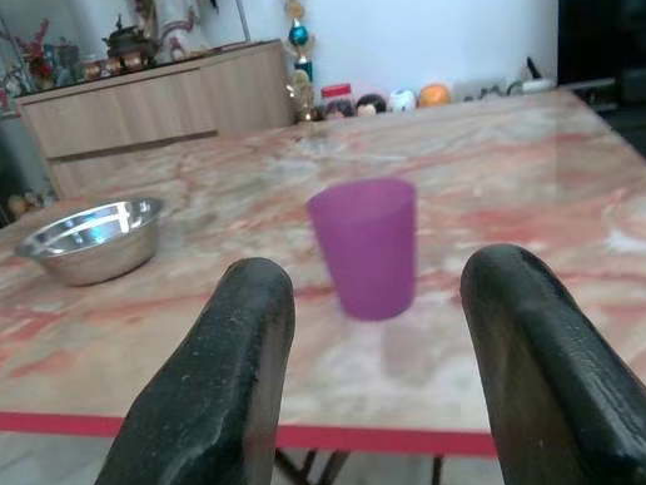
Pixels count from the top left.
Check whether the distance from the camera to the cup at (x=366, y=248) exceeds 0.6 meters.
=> no
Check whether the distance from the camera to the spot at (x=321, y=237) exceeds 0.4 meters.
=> no
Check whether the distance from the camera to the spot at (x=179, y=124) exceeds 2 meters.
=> no
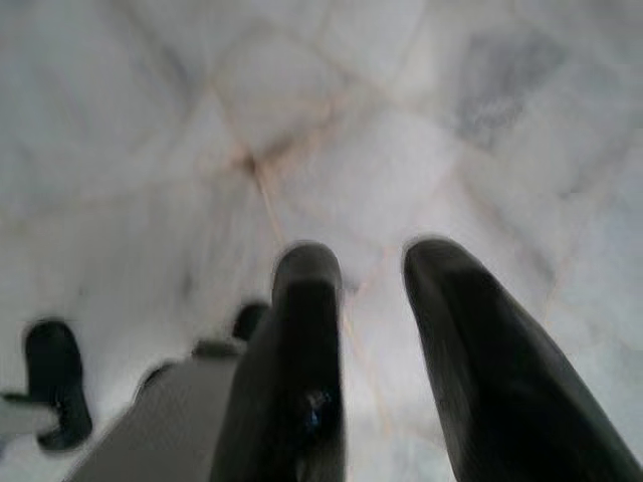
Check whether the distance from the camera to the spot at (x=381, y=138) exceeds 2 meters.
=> no
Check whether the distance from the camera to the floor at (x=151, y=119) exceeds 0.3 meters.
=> yes
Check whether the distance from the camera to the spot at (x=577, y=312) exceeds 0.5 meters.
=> yes
